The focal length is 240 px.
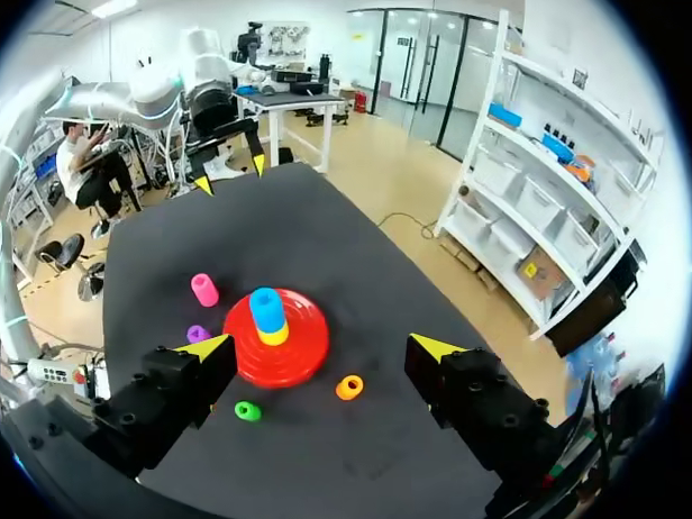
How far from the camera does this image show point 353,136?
2737 mm

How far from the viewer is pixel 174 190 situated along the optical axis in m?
1.53

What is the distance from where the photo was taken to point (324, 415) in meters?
0.29

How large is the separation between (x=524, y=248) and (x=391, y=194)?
1164mm

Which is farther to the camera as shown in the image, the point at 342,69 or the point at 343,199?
the point at 342,69

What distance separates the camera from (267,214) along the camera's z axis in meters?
0.56

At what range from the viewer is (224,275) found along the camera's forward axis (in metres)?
0.42

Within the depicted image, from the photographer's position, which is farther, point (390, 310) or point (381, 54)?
point (381, 54)

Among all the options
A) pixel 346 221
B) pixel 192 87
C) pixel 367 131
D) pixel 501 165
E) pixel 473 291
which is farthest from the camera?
pixel 367 131

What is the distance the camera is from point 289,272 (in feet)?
1.49

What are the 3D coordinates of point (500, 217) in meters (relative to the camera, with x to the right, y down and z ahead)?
(1.024, -0.270, 1.311)

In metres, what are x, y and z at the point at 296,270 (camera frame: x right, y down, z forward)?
(-0.098, 0.021, 0.459)

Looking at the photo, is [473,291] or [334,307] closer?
[334,307]

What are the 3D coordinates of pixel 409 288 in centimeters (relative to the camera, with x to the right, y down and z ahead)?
(12.7, 5.7, 46.3)

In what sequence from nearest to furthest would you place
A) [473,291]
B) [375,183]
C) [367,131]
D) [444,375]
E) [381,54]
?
1. [444,375]
2. [473,291]
3. [375,183]
4. [367,131]
5. [381,54]

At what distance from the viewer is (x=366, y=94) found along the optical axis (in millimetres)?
3756

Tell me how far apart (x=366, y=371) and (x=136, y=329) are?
0.44 m

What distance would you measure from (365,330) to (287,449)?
23.7 cm

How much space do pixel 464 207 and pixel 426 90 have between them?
2.86 metres

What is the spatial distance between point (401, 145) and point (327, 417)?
3.10m

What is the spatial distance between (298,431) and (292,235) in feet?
1.30

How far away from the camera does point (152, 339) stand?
308 millimetres

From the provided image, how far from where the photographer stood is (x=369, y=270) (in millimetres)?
481
